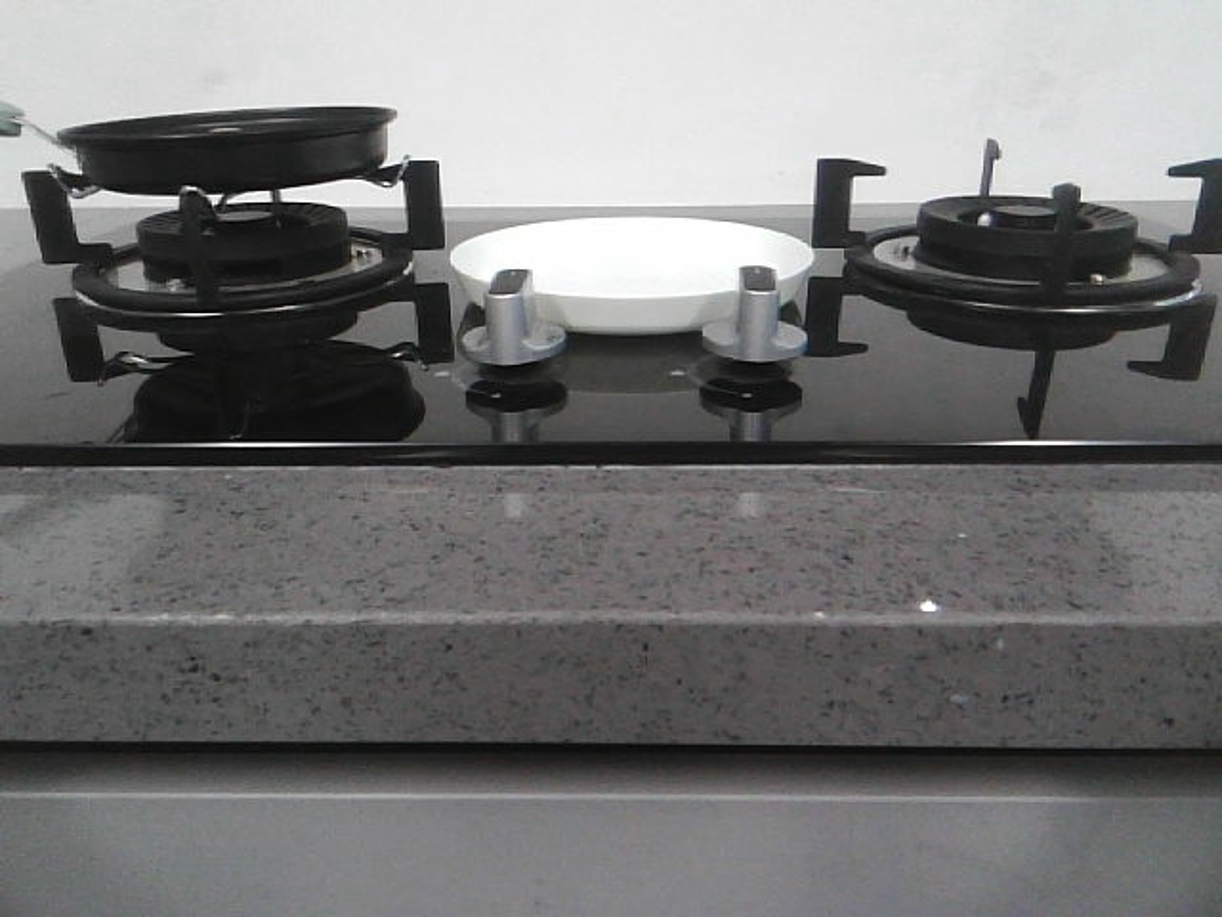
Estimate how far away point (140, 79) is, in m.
0.761
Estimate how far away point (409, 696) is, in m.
0.242
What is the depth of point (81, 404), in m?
0.864
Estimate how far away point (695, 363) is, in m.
0.414
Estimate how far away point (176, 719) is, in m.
0.246
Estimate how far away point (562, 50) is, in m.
0.744
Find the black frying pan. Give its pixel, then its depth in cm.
(268, 149), 43.2 cm
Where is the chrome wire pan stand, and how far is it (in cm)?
(75, 182), 50.3 cm
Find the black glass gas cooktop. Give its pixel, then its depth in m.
(514, 392), 0.360 m
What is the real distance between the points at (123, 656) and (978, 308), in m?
0.392
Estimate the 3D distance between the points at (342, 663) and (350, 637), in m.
0.009
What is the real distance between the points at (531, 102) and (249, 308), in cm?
39.1
